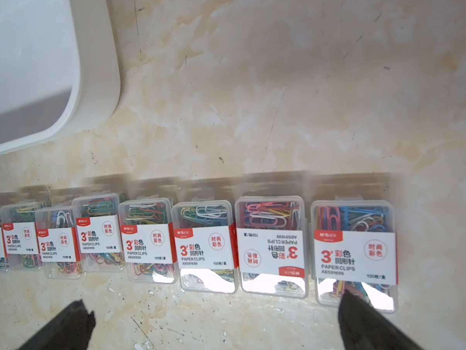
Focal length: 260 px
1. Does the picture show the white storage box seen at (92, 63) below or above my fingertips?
In the picture, the white storage box seen at (92, 63) is above the fingertips.
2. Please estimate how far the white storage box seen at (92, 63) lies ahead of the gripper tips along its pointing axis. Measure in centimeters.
Approx. 15.5 cm.
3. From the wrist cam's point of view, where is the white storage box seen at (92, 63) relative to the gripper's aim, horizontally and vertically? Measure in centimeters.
Needs 9.9 cm left and 6.5 cm up to point at the white storage box seen at (92, 63).
